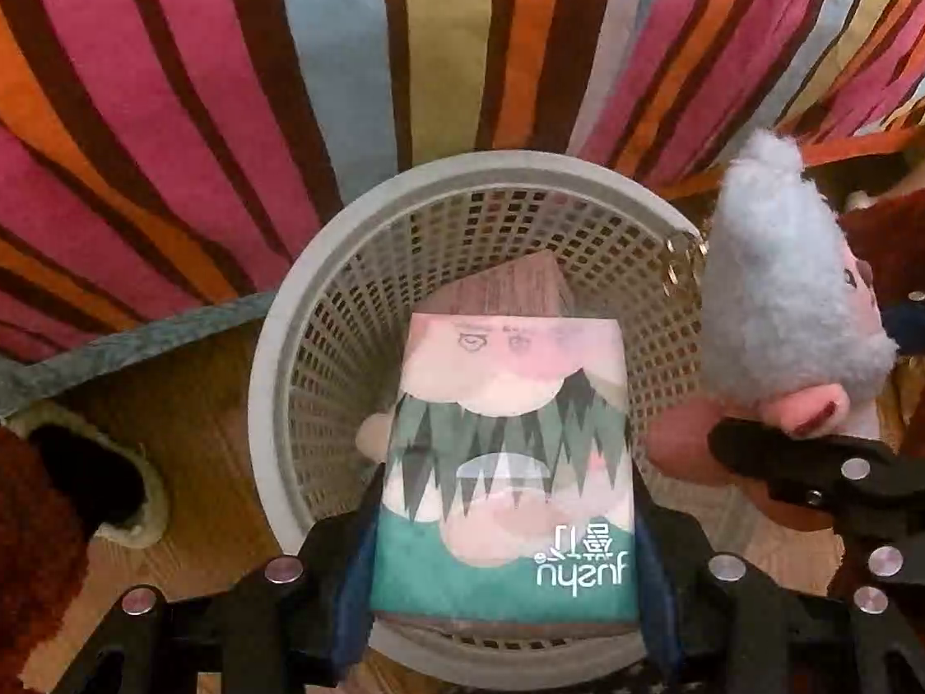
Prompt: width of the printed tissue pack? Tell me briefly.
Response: I'd estimate 0.048 meters.

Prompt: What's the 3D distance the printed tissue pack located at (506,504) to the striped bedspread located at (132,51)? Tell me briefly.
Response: Looks like 0.156 meters.

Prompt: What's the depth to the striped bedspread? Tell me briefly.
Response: It's roughly 0.095 meters from the lens.

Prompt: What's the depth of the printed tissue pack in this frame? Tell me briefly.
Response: The printed tissue pack sits about 0.089 meters away.

